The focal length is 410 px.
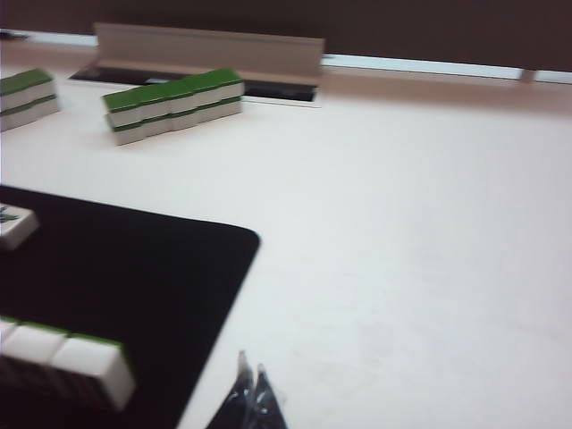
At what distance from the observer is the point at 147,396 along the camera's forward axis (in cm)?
24.8

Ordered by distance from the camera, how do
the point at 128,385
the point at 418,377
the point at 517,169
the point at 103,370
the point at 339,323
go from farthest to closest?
the point at 517,169 → the point at 339,323 → the point at 418,377 → the point at 128,385 → the point at 103,370

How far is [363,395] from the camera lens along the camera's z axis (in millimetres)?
253

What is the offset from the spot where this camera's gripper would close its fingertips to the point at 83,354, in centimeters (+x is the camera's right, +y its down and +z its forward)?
(-10.3, 3.9, 12.5)

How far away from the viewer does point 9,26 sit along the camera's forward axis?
0.716 m

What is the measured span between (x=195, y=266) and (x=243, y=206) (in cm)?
8.9

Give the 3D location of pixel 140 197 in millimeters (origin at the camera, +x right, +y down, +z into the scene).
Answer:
(-148, -15, 402)

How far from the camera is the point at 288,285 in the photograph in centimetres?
32.0

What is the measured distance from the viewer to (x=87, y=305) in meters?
0.299

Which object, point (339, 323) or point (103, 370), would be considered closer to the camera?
point (103, 370)

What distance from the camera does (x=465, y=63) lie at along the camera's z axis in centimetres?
62.8

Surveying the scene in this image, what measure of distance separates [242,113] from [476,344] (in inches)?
15.59

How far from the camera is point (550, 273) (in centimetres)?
33.4

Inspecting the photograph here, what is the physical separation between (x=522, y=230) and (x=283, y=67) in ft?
1.395

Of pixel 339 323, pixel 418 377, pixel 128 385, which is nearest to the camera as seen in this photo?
pixel 128 385

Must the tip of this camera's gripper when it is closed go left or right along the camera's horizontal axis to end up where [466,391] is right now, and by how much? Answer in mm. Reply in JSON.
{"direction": "right", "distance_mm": 119}

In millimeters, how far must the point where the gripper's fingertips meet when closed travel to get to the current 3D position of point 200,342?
195

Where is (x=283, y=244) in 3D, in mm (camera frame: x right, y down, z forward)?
(-7, 27, 355)

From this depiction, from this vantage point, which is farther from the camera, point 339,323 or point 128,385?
point 339,323

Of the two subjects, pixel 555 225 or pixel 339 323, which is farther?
pixel 555 225

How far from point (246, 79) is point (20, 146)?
1.045 ft

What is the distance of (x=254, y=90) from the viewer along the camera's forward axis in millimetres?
601

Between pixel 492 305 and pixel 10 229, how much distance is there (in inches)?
15.05

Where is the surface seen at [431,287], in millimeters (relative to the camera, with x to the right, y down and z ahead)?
(110, 58, 320)

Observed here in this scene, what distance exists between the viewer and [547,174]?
443mm

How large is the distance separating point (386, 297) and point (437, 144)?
9.91 inches

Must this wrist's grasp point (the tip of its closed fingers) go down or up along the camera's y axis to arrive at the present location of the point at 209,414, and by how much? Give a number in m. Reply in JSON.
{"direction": "down", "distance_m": 0.082}
